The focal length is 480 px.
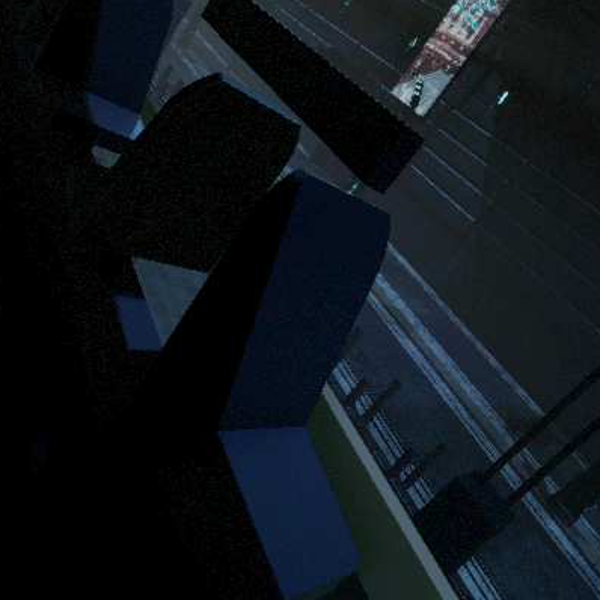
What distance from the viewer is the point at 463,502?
13.2ft

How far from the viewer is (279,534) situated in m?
1.15

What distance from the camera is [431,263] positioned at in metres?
18.9

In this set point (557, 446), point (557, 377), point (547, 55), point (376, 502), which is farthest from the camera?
point (547, 55)

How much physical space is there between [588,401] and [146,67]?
1574cm

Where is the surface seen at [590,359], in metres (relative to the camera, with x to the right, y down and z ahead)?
(9.06, 1.85, 14.33)

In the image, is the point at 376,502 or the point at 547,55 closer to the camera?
the point at 376,502

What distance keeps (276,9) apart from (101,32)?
3170 centimetres

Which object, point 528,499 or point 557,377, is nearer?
point 528,499

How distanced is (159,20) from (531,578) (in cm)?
939

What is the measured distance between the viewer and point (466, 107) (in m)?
18.7

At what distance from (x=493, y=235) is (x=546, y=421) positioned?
574 inches

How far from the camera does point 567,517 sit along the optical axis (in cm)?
995

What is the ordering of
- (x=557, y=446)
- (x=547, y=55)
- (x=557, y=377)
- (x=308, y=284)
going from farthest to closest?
1. (x=547, y=55)
2. (x=557, y=377)
3. (x=557, y=446)
4. (x=308, y=284)

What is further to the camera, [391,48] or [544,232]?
[391,48]

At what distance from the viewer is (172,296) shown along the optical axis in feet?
27.3

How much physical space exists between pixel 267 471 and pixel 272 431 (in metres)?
0.14

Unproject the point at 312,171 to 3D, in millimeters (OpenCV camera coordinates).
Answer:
(657, -6120, 22377)

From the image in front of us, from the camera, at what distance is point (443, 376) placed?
40.8 ft

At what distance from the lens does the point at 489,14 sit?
18.5m

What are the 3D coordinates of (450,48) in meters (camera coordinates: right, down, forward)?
(6.55, -10.98, 19.69)

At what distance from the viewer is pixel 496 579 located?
750 centimetres

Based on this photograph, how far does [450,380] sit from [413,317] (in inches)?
110
